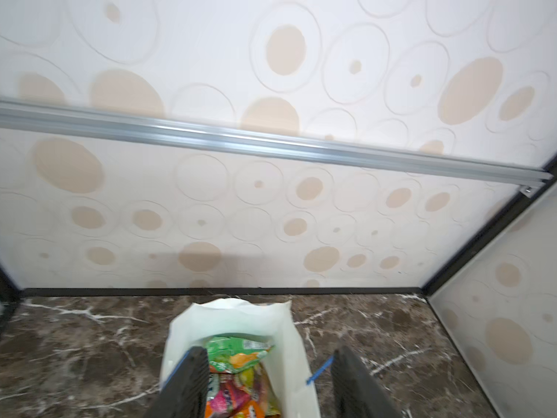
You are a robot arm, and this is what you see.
The Euclidean distance from the gripper fingertips to the bag located at (236, 317) is 335 millimeters.
